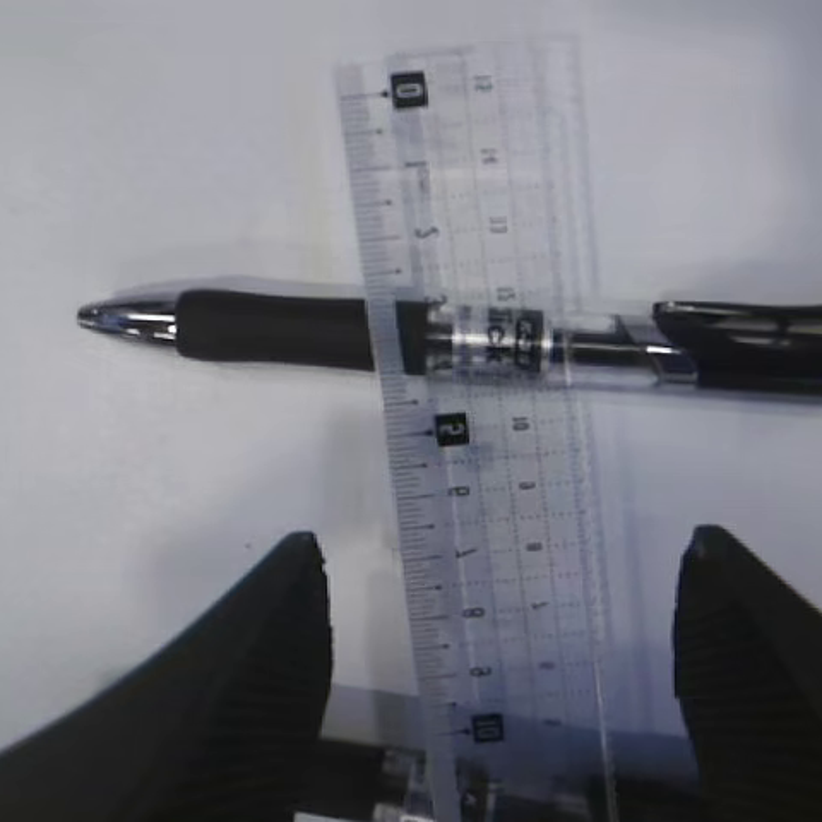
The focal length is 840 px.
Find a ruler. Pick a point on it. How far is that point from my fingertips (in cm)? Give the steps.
Where the fingertips would meet: pixel (498, 554), depth ≈ 12.1 cm
Ruler: pixel (463, 137), depth ≈ 12.8 cm
Forward = object depth - fingertip depth = 12.8 - 12.1 = 0.7 cm
Right of the fingertips ≈ -0.5 cm
Down from the fingertips ≈ -6.2 cm
Distance = sqrt(forward^2 + right^2 + down^2) = sqrt(0.7^2 + (-0.5)^2 + (-6.2)^2) = 6.3 cm
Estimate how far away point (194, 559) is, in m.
0.145
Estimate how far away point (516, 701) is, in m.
0.142
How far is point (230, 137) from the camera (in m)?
0.134
